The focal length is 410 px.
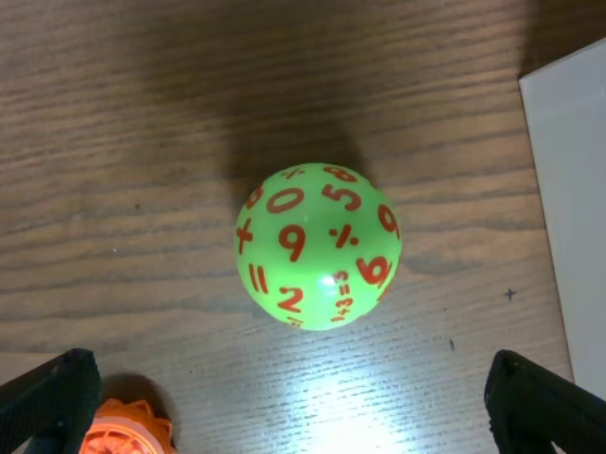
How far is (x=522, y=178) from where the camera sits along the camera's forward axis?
20.4 centimetres

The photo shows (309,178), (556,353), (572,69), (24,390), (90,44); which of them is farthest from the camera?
(556,353)

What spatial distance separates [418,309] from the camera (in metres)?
0.207

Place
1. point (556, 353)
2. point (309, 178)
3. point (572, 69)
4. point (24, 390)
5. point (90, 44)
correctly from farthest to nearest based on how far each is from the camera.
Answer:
point (556, 353) > point (90, 44) > point (572, 69) > point (309, 178) > point (24, 390)

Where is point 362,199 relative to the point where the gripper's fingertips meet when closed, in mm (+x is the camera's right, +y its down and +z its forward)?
(26, -43, 48)

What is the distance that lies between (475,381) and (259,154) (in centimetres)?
15.8

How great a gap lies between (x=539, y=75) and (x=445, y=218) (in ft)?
0.247

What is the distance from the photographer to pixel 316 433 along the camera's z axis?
210 mm

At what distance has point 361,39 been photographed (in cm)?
19.4

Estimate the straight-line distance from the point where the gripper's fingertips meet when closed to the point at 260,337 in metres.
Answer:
0.112

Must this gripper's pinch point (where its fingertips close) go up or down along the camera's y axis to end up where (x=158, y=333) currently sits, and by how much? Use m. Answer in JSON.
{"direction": "down", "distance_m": 0.019}

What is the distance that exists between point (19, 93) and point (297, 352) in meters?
0.183

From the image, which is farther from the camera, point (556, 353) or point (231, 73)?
point (556, 353)

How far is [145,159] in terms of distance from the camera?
0.633ft

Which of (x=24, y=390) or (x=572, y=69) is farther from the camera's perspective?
(x=572, y=69)

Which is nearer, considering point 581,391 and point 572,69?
point 581,391

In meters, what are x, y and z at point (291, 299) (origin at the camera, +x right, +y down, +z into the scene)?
(-0.004, 0.025, 0.141)

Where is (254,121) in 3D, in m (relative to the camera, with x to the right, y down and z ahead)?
(-0.023, -0.050, 0.194)

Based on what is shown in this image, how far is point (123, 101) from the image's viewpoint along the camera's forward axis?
190 mm

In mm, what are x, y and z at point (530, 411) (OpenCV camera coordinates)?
(45, 37, 82)

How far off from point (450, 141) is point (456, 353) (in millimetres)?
106

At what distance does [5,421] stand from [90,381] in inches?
1.04

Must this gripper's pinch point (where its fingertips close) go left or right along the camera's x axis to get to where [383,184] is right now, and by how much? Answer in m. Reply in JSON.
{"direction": "right", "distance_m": 0.043}

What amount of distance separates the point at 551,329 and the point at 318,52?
0.591 ft

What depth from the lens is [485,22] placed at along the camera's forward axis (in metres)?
0.196

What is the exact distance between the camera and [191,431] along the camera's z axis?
207 mm

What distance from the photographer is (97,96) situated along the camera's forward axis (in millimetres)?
189
